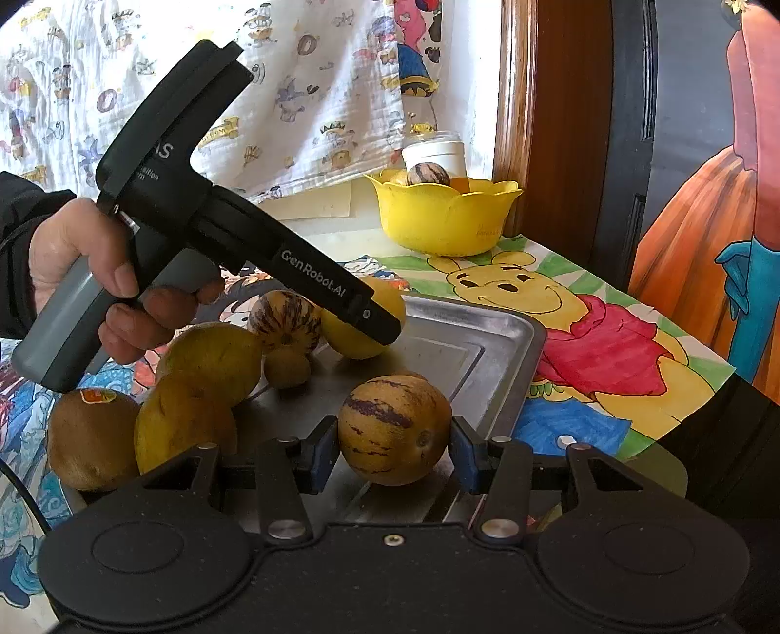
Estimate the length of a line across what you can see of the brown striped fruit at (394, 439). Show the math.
True size ~ 4.1 cm
Edge pixels: (394, 375), (394, 485)
Apparent size = 485 - 375 = 110 px
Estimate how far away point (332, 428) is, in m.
0.127
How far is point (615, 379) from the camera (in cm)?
24.1
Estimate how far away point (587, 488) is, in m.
0.065
